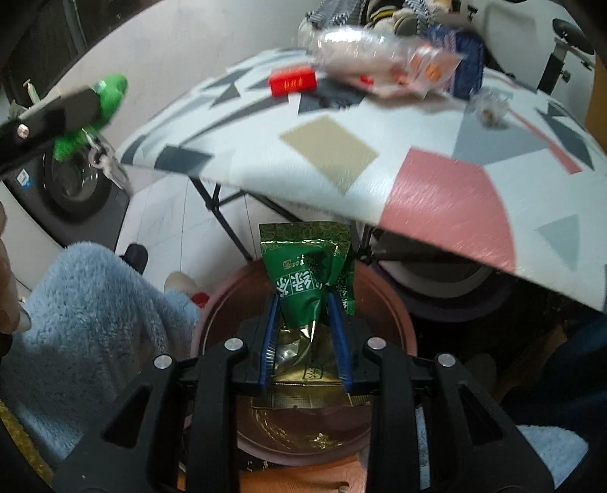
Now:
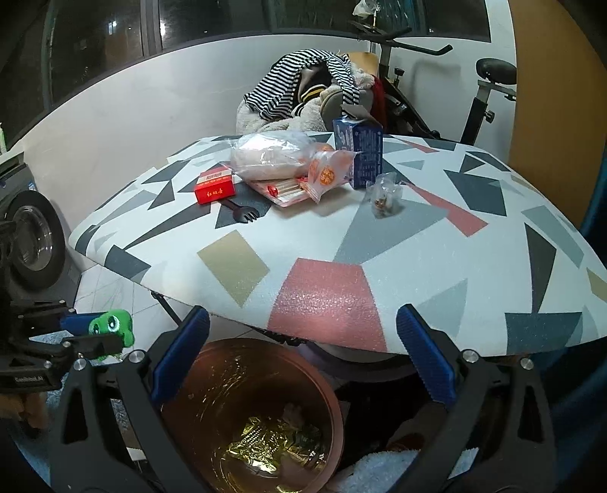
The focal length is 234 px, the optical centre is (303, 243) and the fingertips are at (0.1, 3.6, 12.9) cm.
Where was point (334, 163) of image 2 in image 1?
[439, 62]
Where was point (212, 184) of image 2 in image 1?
[289, 76]
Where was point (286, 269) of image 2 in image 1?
[400, 156]
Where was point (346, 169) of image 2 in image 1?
[450, 72]
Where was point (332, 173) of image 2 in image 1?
[438, 71]
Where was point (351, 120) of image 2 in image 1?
[447, 28]
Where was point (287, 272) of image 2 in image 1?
[402, 160]
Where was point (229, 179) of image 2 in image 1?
[310, 72]
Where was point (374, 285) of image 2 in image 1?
[500, 192]
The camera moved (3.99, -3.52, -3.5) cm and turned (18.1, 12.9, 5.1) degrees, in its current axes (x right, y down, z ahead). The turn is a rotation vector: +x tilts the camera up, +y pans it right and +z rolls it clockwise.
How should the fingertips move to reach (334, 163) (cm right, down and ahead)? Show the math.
Same point in image 1: (439, 62)
Lens distortion: too large to triangulate
Depth by eye ≈ 23.9 cm
Right of the camera ≈ 3.3 cm
Down from the camera ≈ -8.5 cm
Offset = (right, down, depth) - fingertips = (3.3, -8.5, 23.9) - (0.1, 3.6, 12.9) = (3.2, -12.1, 11.0) cm
Between the fingers? no
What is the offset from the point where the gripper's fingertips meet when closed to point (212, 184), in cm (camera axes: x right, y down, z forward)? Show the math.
Same point in image 1: (289, 76)
Lens distortion: too large to triangulate
Depth by eye ≈ 29.7 cm
Right of the camera ≈ -12.5 cm
Down from the camera ≈ -8.0 cm
Offset = (right, down, depth) - fingertips = (-12.5, -8.0, 29.7) - (0.1, 3.6, 12.9) = (-12.6, -11.6, 16.8) cm
Between the fingers? no
